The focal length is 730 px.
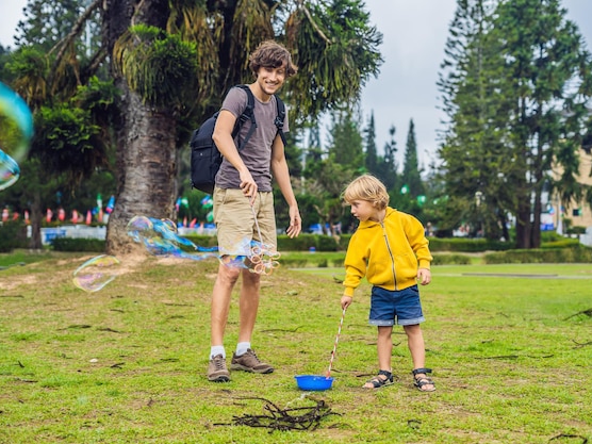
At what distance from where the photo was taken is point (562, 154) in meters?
42.6

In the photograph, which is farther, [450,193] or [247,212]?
[450,193]

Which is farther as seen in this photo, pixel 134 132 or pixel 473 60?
pixel 473 60

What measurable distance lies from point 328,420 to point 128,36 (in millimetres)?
8301

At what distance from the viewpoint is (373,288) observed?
4.65 m

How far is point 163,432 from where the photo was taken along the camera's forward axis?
326 centimetres

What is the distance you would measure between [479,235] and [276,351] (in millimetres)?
66121

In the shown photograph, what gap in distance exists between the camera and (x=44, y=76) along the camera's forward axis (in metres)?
12.1

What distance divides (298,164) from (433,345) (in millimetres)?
40280

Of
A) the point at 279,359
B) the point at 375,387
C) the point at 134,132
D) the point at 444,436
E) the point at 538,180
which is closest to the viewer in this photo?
the point at 444,436

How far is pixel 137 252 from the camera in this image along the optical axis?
35.1 ft

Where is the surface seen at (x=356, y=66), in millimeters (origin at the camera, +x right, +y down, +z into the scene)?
(919, -2374, 11182)

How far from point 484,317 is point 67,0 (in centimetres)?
3452

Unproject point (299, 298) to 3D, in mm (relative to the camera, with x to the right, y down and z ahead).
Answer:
(47, 961, 9188)

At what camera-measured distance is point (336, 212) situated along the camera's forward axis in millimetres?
43467

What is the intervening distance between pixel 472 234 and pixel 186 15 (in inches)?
1905

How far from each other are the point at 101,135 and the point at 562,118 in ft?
124

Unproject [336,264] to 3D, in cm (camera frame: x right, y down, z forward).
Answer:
(148, 154, 2645)

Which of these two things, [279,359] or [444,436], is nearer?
[444,436]

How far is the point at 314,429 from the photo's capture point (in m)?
3.28

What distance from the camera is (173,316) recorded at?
7721mm

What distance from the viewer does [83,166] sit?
12246 millimetres

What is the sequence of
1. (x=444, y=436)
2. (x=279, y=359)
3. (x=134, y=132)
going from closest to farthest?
(x=444, y=436)
(x=279, y=359)
(x=134, y=132)
